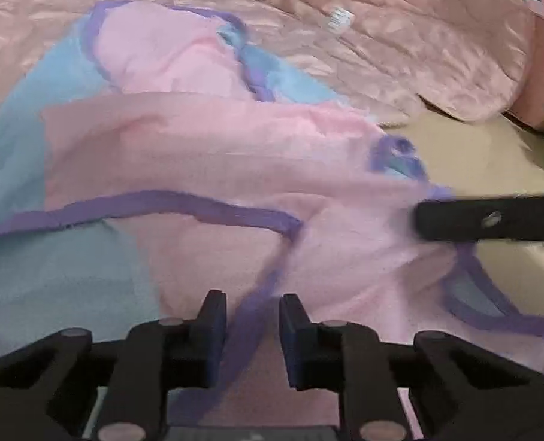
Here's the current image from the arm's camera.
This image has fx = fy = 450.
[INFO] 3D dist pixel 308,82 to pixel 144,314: 25.1 cm
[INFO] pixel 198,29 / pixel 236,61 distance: 7.4 cm
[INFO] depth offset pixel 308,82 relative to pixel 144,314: 18.9 cm
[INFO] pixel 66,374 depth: 7.4 cm
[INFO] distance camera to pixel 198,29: 40.7 cm
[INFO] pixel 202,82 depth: 32.5 cm
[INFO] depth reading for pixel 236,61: 37.2 cm
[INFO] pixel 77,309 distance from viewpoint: 15.5 cm
